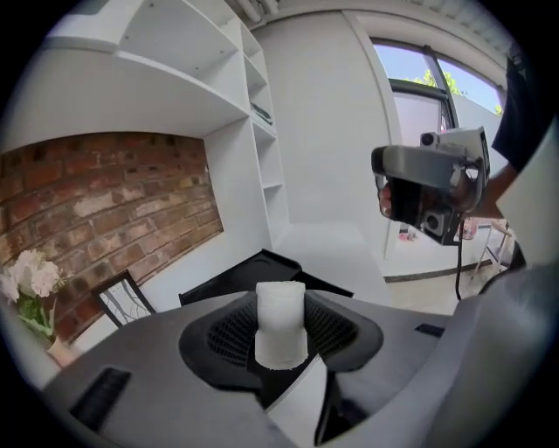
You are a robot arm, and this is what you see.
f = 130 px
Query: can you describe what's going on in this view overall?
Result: it's a fisheye view of a bright room with white shelving, a brick-look wall section and some pale flowers on the left. a grey and black gripper is in the foreground with a white cylinder-like piece at its middle, and a black tray-like item sits behind it. on the right, someone is holding up a grey device with cameras on it, near a window.
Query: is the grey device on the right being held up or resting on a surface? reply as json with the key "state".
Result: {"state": "held up"}
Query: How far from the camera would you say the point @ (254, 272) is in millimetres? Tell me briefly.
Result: The point @ (254, 272) appears at a camera distance of 297 millimeters.
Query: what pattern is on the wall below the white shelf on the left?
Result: it has a reddish-brown brick pattern with a few paler bricks.
